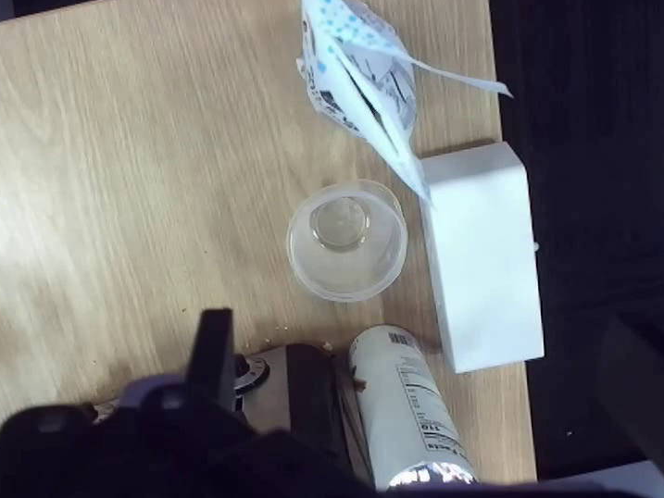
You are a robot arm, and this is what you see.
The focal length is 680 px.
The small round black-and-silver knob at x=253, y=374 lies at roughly 561mm from the camera.
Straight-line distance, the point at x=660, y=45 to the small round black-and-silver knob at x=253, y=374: 1262mm.
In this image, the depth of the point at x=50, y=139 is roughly 555mm.
